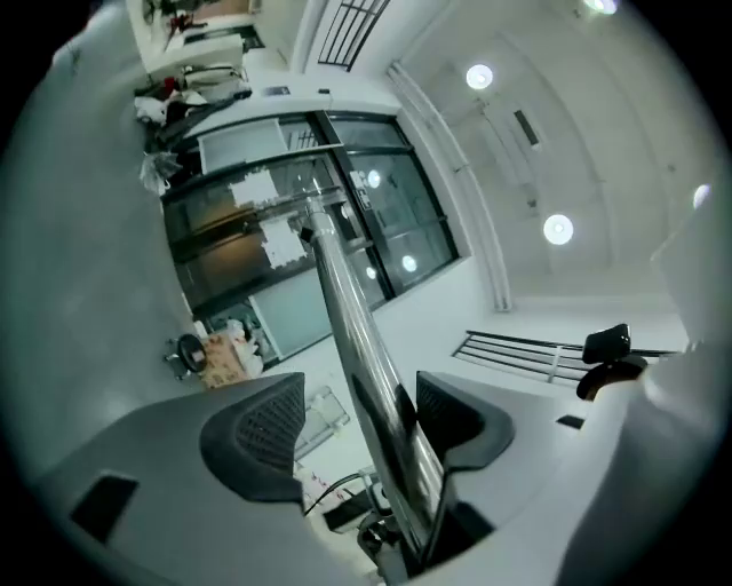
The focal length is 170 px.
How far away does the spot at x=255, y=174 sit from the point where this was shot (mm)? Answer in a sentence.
Measured from the camera, the spot at x=255, y=174 is 1837 millimeters away.

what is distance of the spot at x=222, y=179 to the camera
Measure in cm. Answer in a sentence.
The spot at x=222, y=179 sits 164.5 centimeters from the camera.

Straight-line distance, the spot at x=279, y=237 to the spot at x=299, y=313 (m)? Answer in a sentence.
Between the spot at x=279, y=237 and the spot at x=299, y=313, the distance is 0.989 meters.

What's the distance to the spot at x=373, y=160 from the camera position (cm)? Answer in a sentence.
The spot at x=373, y=160 lies at roughly 273.9 centimeters from the camera.

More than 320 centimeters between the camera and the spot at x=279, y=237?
no

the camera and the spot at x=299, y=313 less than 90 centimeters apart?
no

